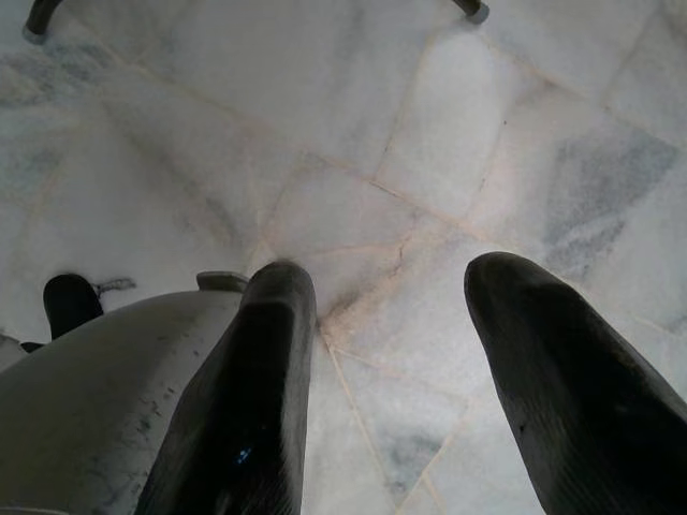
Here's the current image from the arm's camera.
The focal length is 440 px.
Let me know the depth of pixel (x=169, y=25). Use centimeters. 58.6
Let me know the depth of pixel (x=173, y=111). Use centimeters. 59.4
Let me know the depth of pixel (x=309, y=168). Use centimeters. 61.0
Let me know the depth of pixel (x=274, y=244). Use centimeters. 61.8
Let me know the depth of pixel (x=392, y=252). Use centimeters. 62.6
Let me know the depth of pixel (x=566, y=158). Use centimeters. 63.6
